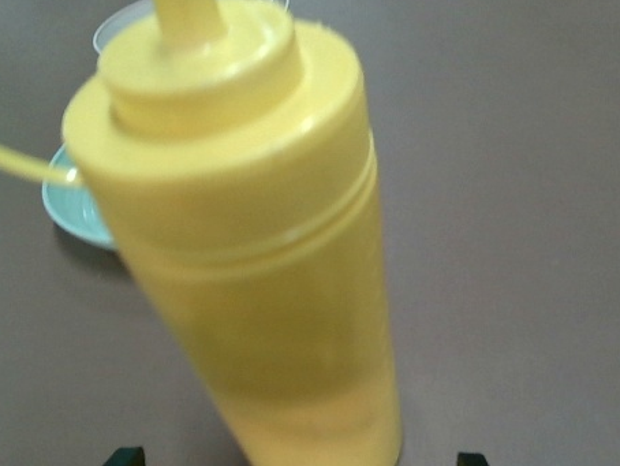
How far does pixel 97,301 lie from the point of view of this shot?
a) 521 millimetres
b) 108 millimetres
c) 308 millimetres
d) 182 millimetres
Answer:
c
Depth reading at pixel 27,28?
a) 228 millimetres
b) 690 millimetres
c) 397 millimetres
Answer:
b
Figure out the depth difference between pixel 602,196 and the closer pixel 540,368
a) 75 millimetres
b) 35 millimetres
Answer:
a
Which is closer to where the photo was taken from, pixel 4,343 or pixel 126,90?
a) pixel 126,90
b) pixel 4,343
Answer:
a
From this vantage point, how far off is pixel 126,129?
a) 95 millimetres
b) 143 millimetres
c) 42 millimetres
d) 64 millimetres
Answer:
a
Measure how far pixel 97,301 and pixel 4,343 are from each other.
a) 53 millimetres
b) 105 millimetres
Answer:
a
